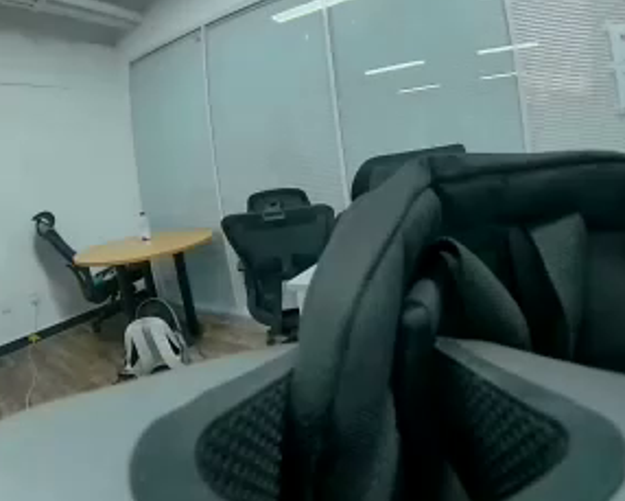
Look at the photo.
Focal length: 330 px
Is it the surface at (213, 38) or the surface at (140, 263) that's farther from the camera? Return JSON.
Answer: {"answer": "surface at (140, 263)"}
From this vantage point, how far off is the surface at (226, 307)? Measure in metres. Return JSON.
Answer: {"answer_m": 2.84}
Camera-to-surface at (383, 92) range? Measure in metres. Return JSON.
Answer: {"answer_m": 1.68}
Estimate depth: the surface at (287, 176). Measure in metres. Return JSON.
Answer: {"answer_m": 2.18}
